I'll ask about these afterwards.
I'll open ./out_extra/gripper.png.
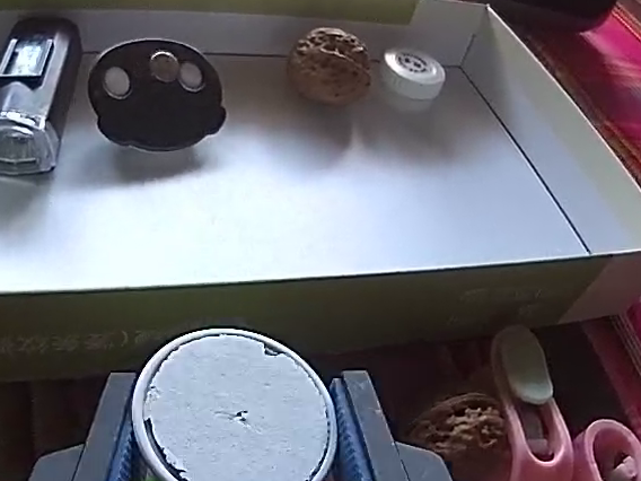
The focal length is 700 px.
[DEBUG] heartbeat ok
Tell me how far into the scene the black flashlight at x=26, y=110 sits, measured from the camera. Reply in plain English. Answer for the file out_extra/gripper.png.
The camera's distance to the black flashlight at x=26, y=110 comes out to 7.9 in.
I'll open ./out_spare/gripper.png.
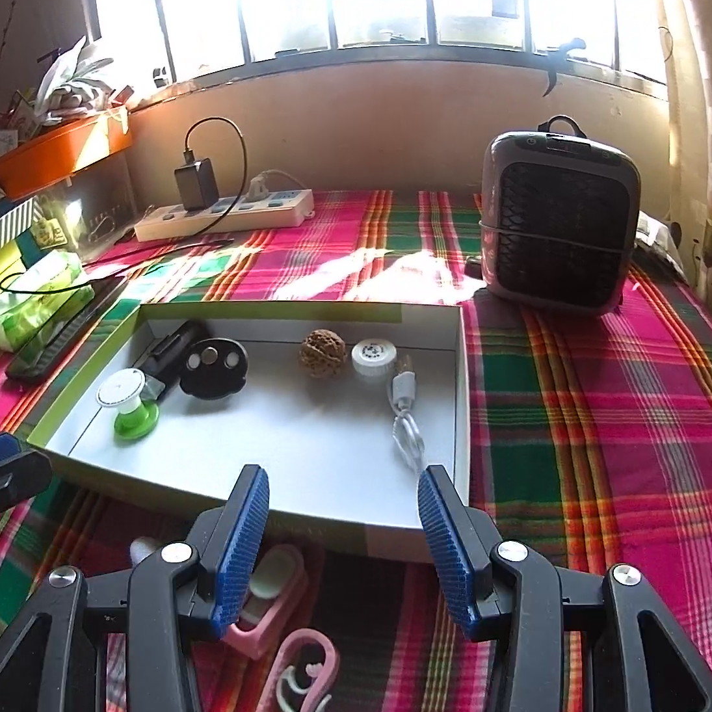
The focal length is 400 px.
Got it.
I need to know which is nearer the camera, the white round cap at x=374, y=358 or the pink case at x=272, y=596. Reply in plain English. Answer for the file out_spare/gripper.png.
Of the white round cap at x=374, y=358 and the pink case at x=272, y=596, nearest the camera position is the pink case.
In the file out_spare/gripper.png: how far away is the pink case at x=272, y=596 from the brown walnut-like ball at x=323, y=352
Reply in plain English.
Measured in 3D, the distance from the brown walnut-like ball at x=323, y=352 to the pink case at x=272, y=596 is 5.5 in.
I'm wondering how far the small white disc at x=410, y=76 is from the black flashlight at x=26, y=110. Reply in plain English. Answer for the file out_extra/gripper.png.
In the real scene, the black flashlight at x=26, y=110 and the small white disc at x=410, y=76 are separated by 5.7 in, point to point.
